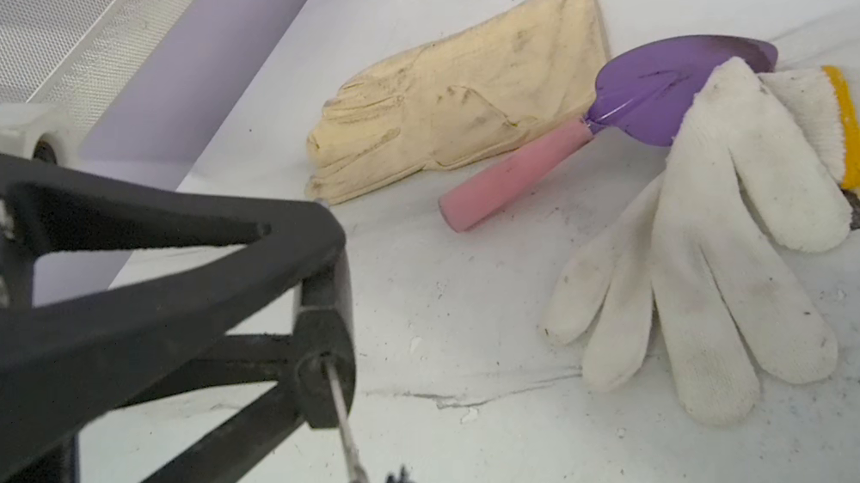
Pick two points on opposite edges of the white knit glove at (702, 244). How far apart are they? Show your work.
Physical span ≈ 16.6 cm
Endpoints: (680, 399), (730, 61)
Span in the image = sqrt((730 - 680)^2 + (399 - 61)^2) = 342 px
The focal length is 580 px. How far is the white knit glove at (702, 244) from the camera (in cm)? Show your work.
Depth = focal length * physical span / span in the image = 580 * 16.6 / 342 = 28.2 cm
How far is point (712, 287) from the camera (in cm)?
27.8
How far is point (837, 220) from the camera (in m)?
0.268
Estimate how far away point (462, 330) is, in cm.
34.5
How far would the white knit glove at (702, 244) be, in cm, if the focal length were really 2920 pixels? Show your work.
Depth = focal length * physical span / span in the image = 2920 * 16.6 / 342 = 141.7 cm
